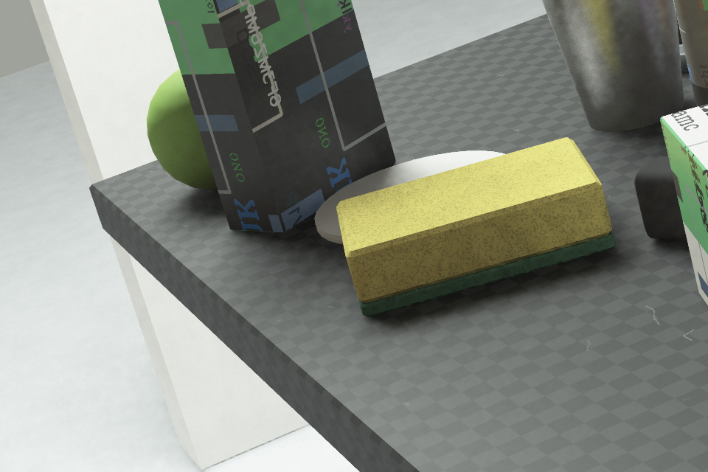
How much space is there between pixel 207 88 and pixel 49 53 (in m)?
1.535

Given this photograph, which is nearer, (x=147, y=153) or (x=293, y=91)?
(x=293, y=91)

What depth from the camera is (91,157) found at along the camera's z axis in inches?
93.64

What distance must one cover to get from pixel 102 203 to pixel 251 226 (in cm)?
16.6

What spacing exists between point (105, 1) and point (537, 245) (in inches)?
63.27

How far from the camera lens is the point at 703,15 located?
79.2cm

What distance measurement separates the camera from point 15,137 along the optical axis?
4.511m

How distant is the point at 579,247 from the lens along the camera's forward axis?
0.773 meters

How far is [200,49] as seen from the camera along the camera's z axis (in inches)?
34.92

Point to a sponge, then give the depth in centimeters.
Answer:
(473, 226), 76.7 centimeters

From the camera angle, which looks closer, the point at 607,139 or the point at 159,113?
the point at 607,139

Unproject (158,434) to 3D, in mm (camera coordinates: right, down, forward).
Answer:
(-280, 284, 2654)

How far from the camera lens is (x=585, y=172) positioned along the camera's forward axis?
0.781 meters

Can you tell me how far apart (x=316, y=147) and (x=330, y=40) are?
0.177 ft

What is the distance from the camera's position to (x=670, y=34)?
90.0 centimetres

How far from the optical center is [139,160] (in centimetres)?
236.6

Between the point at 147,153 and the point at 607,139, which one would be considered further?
the point at 147,153

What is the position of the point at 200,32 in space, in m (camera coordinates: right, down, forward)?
(-0.073, -0.097, 0.881)
